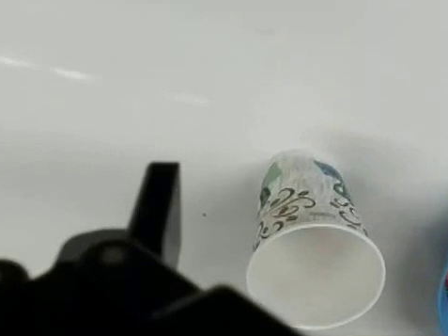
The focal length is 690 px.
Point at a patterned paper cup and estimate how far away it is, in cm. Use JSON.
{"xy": [318, 274], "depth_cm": 47.9}
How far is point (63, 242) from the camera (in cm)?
56.5
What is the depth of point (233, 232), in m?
0.563
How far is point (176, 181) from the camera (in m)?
0.152
